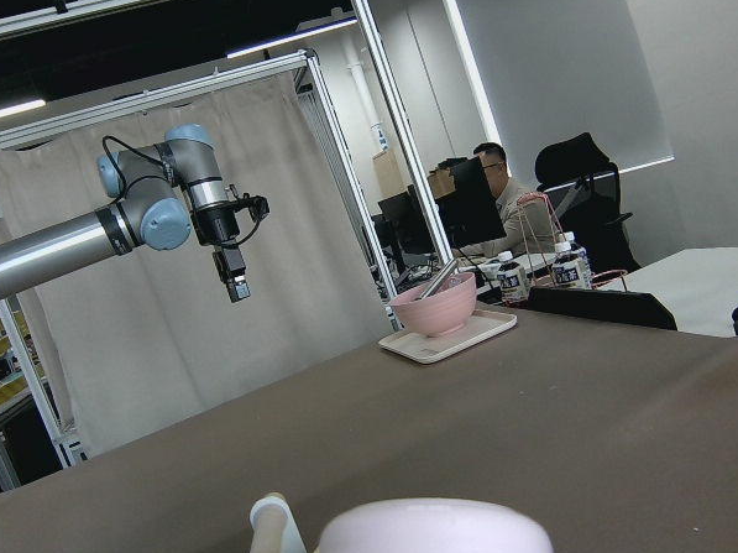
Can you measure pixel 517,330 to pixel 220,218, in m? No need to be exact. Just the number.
0.6

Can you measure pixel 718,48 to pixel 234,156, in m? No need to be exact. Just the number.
2.3

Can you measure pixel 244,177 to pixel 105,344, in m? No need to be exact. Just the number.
0.7

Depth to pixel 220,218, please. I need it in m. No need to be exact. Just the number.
1.0

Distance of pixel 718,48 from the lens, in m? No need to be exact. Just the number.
2.6

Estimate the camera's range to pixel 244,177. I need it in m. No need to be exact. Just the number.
1.9

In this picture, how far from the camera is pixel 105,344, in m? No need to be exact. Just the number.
1.8

